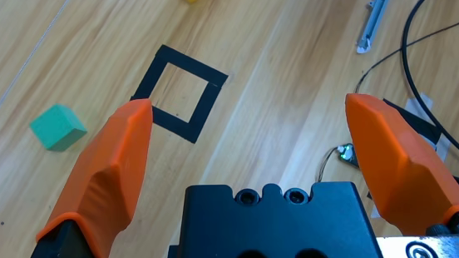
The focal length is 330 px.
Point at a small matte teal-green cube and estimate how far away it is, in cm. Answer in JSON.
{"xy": [57, 127], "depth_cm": 38.3}
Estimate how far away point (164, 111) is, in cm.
43.3
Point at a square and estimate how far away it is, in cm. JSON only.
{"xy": [189, 130], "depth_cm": 42.8}
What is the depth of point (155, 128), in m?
0.43
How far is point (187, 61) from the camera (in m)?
0.45
